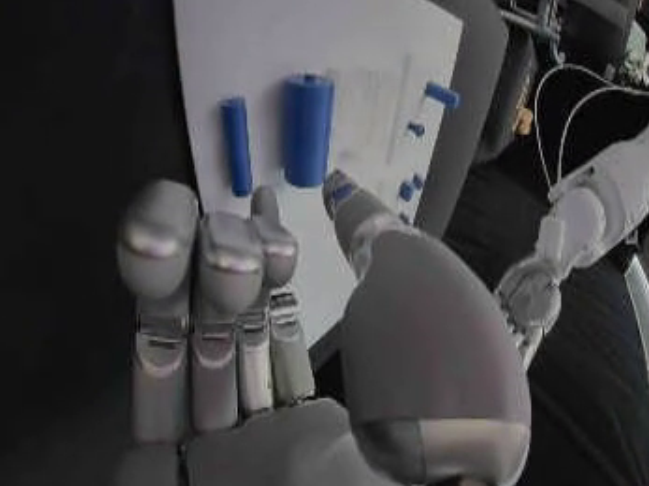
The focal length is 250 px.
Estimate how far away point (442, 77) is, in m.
0.293
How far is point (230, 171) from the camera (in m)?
0.145
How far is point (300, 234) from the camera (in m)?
0.241
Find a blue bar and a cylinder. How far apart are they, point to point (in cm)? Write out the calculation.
Blue bar: pixel (232, 109), depth ≈ 12.2 cm
Cylinder: pixel (307, 98), depth ≈ 13.6 cm
Difference across the image ≈ 4.1 cm
Depth difference = 13.6 − 12.2 = 1.4 cm
Straight-line distance = √(difference across the image² + depth difference²) = √(4.1² + 1.4²) = 4.3 cm
